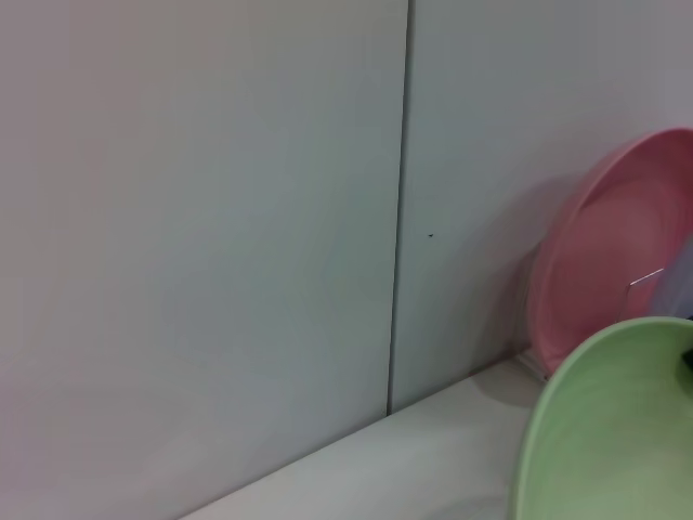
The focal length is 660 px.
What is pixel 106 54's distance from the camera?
26.3 centimetres

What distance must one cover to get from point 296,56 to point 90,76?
9.4 centimetres

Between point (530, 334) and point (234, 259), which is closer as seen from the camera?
point (234, 259)

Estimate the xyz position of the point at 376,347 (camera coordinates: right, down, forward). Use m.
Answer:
(0.024, 0.056, 0.435)

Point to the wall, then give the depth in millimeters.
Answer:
(217, 217), 323 millimeters

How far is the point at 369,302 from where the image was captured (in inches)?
16.25

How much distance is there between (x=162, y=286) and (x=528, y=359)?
317 mm

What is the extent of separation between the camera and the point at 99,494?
1.168 feet

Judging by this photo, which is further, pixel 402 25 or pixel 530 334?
pixel 530 334

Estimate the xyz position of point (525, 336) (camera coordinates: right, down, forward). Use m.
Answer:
(0.151, 0.060, 0.536)

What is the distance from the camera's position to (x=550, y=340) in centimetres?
44.8

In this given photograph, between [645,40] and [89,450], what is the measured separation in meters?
0.439

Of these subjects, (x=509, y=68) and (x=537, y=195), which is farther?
(x=537, y=195)

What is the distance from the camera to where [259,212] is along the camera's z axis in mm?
336

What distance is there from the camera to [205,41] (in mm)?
284

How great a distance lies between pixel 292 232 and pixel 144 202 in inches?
3.32

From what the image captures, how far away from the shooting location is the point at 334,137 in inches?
13.48

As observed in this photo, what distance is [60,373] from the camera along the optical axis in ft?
1.020
